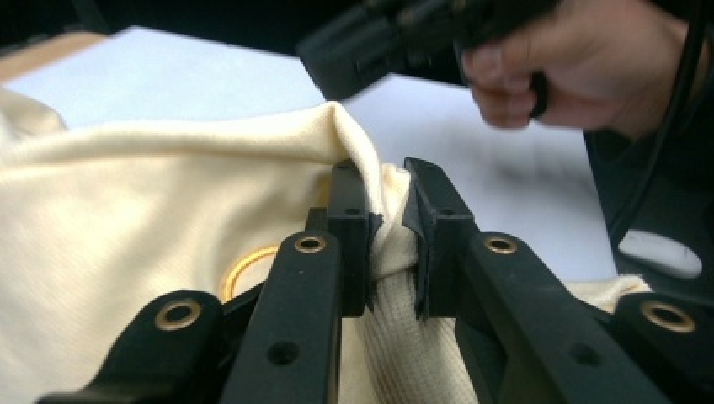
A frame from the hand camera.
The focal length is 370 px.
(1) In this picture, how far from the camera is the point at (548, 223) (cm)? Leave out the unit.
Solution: 23.9
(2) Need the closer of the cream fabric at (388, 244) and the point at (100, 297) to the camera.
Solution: cream fabric at (388, 244)
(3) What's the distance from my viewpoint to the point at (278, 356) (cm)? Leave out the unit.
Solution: 5.4
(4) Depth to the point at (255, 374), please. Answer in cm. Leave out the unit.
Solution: 4.8
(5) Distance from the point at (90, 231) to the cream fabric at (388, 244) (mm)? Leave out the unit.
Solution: 149
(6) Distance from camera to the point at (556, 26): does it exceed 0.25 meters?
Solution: No.
